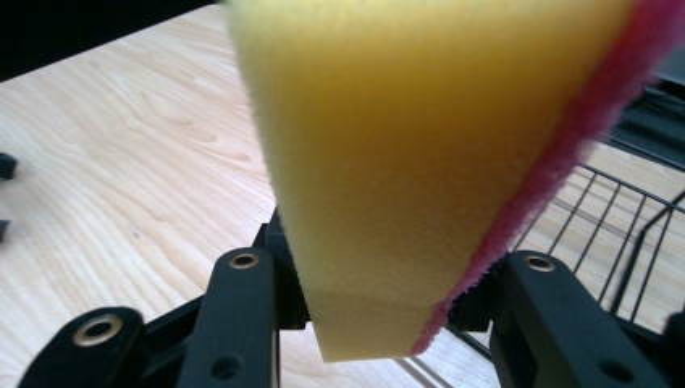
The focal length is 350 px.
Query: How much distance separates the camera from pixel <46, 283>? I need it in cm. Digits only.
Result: 25.2
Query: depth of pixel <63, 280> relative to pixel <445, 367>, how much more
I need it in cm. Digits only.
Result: 4.1
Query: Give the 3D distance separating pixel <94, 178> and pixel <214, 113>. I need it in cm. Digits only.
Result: 13.1
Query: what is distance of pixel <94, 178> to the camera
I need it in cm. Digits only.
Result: 32.2
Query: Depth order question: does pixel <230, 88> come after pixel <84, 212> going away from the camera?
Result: yes
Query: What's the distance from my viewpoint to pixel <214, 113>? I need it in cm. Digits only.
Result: 38.6
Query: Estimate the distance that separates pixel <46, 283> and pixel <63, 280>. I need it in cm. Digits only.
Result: 1.2
